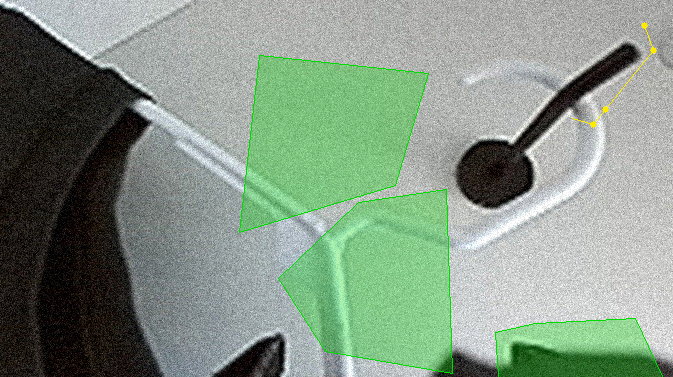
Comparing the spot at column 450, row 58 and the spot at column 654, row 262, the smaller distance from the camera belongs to the spot at column 654, row 262.
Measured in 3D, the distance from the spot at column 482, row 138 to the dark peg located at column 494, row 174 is 0.023m.
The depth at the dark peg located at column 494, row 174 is 0.195m.
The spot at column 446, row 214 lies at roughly 0.195m from the camera.
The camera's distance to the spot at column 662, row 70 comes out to 0.204m.
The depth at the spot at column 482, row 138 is 0.204m.
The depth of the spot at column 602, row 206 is 0.188m.
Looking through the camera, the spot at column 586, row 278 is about 0.182m away.
